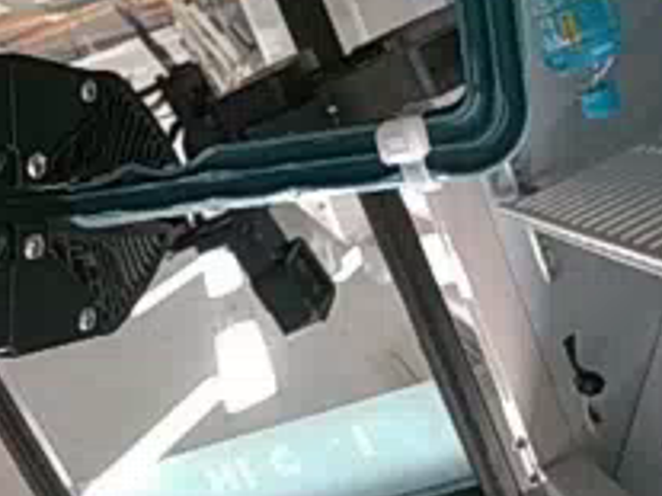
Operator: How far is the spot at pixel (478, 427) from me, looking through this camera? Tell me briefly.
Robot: Roughly 78.6 cm.
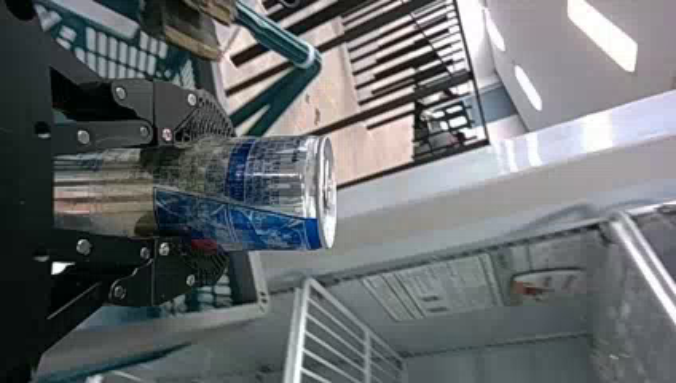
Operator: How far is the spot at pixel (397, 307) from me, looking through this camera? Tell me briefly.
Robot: Roughly 41.7 cm.
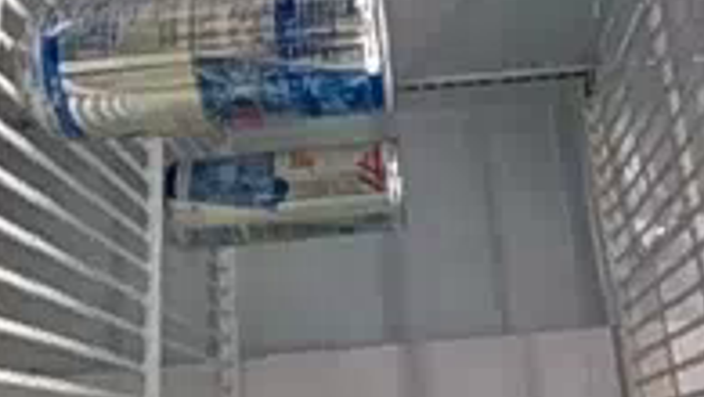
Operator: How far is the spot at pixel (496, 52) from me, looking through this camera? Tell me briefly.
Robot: Roughly 54.8 cm.
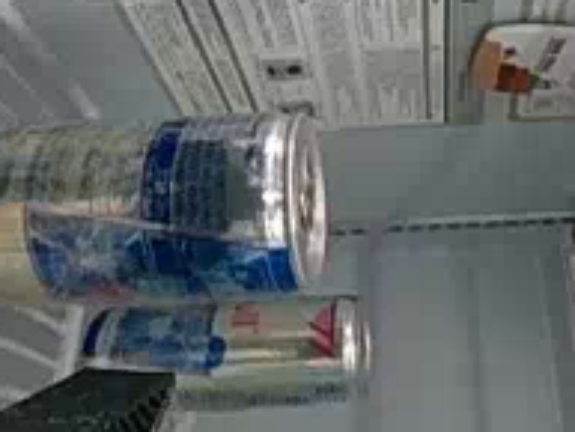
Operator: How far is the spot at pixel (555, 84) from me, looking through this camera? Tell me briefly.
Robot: Roughly 30.4 cm.
